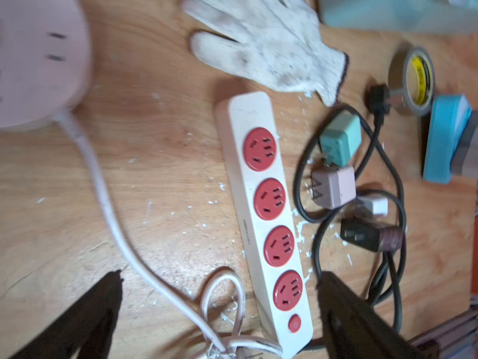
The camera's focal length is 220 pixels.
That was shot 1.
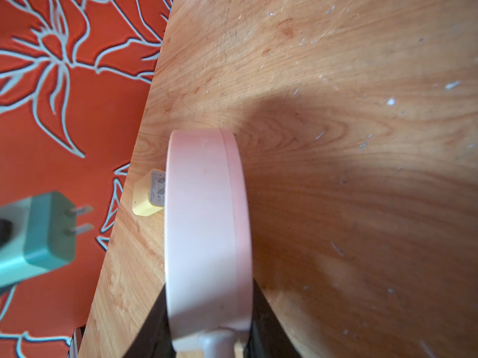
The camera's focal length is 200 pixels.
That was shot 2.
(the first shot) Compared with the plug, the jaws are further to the left in the image.
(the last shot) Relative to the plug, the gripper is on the right.
